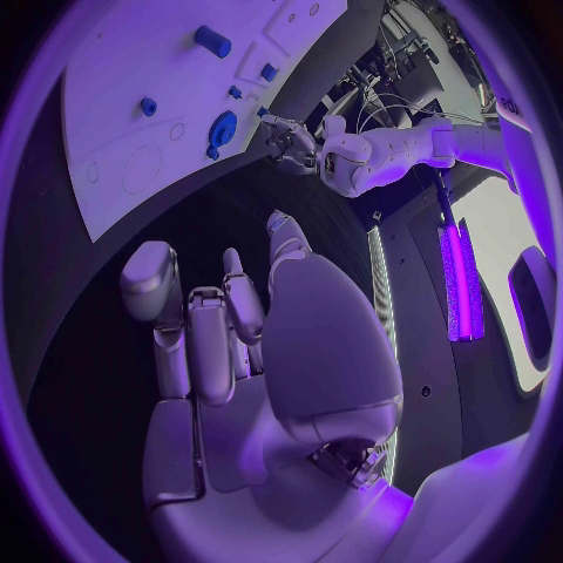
### Can you tell how far pixel 219,121 is from the camera (m)? Reply in plain English.
From the viewpoint of this photo, pixel 219,121 is 0.20 metres away.

### I'm trying to figure out if pixel 380,278 or pixel 246,119 is closer to the camera. Which? Reply in plain English.
In this photo, of pixel 380,278 and pixel 246,119, the one closer to the camera is pixel 246,119.

### i need the depth for pixel 397,287
I need it in m. Reply in plain English.
The range from the camera to pixel 397,287 is 1.52 metres.

### I'd like the distance from the camera to pixel 386,203. I need it in m. Reply in plain English.
The estimated depth of pixel 386,203 from the camera is 2.29 metres.

